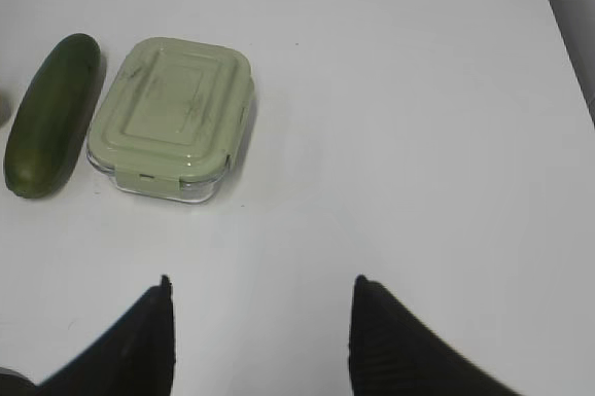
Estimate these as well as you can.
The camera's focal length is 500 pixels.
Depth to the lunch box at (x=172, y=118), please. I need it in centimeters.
37.6 cm.
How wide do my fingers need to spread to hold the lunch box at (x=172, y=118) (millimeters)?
111 mm.
